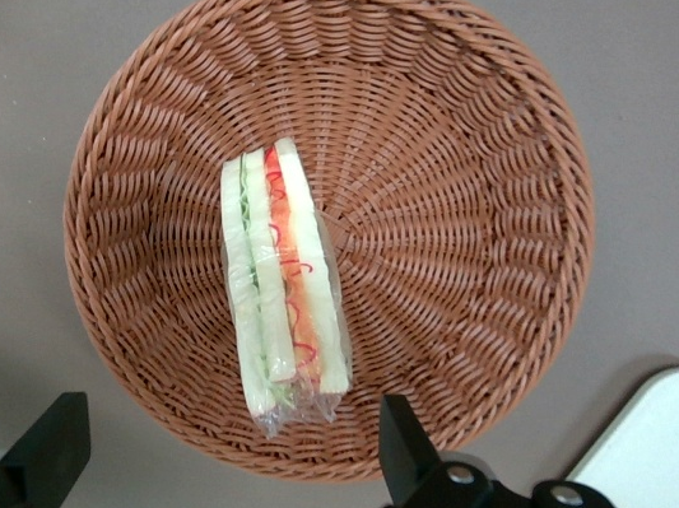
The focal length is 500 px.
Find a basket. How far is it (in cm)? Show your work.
Position in the image: (463, 186)
Edges: (65, 224), (594, 224)
Apparent size = 594 - 65 = 529 px
Physical size ≈ 29.1 cm
Depth = focal length · physical size / apparent size = 500 · 29.1 / 529 = 27.5 cm
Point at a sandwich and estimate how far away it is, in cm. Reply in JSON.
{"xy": [283, 282], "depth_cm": 23.6}
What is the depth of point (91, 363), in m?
0.352
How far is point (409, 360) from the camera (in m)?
0.330
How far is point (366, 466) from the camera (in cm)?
29.9
